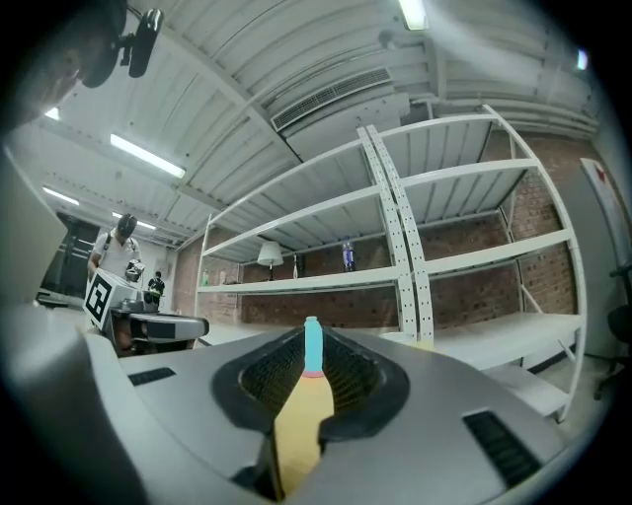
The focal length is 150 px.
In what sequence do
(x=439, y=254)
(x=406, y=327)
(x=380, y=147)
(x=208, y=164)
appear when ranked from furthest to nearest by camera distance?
(x=208, y=164) → (x=439, y=254) → (x=380, y=147) → (x=406, y=327)

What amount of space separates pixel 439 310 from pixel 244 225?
2.196 metres

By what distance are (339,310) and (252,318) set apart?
119.1cm

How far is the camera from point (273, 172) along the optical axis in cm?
221.2

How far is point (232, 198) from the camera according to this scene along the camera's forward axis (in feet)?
9.038

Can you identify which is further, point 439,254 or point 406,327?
point 439,254

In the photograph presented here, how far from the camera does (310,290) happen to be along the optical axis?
1411mm

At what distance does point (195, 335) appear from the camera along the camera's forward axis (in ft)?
0.479

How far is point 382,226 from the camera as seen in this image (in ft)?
3.585

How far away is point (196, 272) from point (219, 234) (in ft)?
4.145

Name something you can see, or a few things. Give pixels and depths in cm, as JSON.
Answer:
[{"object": "container", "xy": [312, 345], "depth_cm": 31.6}]

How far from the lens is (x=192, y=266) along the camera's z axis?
10.812 feet

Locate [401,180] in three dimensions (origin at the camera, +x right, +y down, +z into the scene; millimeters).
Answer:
(436, -360, 629)

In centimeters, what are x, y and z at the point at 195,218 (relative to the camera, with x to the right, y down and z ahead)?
(-303.1, -92.0, 322.3)

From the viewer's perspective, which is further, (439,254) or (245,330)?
(245,330)

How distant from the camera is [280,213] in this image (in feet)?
5.298

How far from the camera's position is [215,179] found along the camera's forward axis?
2.182m

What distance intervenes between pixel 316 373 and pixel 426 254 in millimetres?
1192
